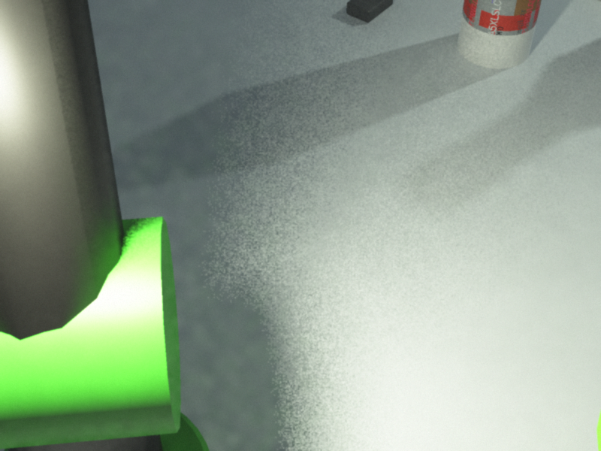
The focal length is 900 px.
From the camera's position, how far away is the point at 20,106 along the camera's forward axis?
33.9 centimetres

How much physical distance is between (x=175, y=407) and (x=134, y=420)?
28 millimetres

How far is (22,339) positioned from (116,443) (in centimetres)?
10.0

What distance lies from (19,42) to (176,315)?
0.700 feet

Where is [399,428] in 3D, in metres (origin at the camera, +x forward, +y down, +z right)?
(0.634, 0.142, 0.069)

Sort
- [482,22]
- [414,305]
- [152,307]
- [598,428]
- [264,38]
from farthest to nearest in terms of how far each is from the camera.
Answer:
[264,38] → [482,22] → [414,305] → [598,428] → [152,307]

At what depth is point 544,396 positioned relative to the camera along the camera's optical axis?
0.653 metres

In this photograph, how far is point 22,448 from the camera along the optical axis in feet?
1.517

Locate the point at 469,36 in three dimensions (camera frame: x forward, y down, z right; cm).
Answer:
(92.4, -19.3, 17.3)

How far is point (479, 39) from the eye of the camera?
0.916m

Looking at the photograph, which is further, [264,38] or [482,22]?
[264,38]

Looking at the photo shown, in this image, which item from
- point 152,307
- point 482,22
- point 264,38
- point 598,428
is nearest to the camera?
point 152,307

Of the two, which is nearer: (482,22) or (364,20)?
(482,22)

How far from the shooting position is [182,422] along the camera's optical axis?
0.595 meters

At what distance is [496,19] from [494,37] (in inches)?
0.78

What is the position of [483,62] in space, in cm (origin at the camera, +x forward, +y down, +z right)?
(93.1, -16.8, 18.8)

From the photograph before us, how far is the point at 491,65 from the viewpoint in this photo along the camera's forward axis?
93.0 centimetres

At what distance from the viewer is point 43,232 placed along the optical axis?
0.371 meters

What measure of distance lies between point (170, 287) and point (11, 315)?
3.83 inches

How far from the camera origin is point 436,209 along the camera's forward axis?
0.787 metres

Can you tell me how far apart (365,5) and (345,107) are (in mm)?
161

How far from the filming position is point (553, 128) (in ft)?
2.840

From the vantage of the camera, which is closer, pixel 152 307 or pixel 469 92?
pixel 152 307
